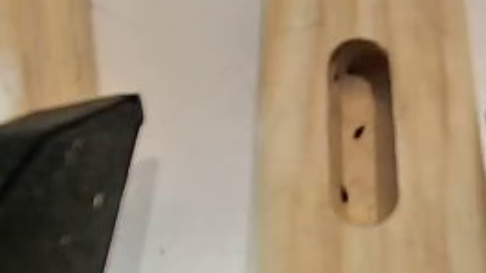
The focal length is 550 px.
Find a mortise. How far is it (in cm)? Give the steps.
Location: (365, 189)
Edge pixels: (330, 134), (394, 131)
Size in the image = sqrt((394 - 330)^2 + (134 - 131)^2) = 64 px
Real size: about 1.1 cm
Depth = focal length * real size / size in the image = 550 * 1.1 / 64 = 9.5 cm
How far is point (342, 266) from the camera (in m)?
0.087
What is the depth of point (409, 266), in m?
0.085
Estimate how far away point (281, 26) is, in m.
0.103
